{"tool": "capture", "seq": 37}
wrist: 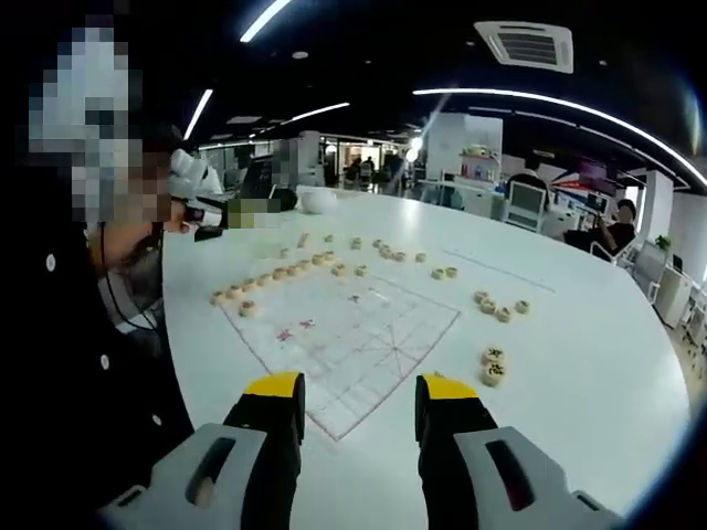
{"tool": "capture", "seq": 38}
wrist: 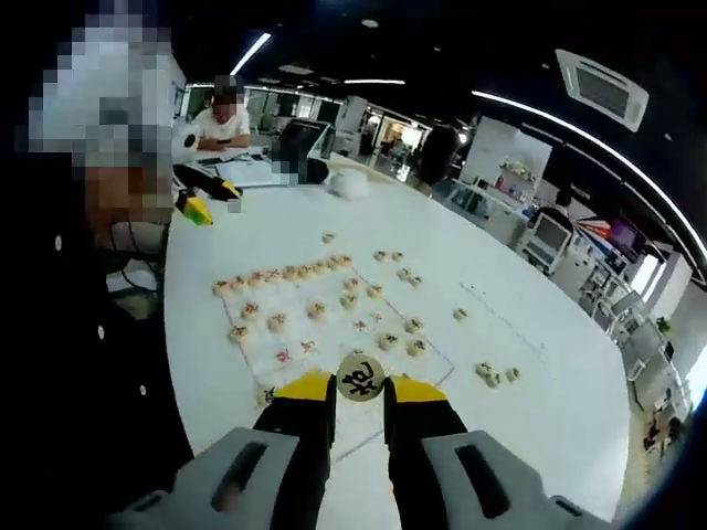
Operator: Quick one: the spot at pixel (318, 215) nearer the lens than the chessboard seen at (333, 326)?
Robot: Nope.
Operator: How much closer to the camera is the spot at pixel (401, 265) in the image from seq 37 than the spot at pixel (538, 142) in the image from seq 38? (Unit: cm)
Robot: 218.6 centimetres.
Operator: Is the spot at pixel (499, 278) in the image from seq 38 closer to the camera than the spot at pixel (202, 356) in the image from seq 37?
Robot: Nope.
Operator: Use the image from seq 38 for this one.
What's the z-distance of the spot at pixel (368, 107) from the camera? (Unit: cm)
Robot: Approximately 478.8 centimetres.
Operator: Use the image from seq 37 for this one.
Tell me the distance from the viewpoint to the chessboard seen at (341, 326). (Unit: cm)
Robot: Approximately 28.5 centimetres.
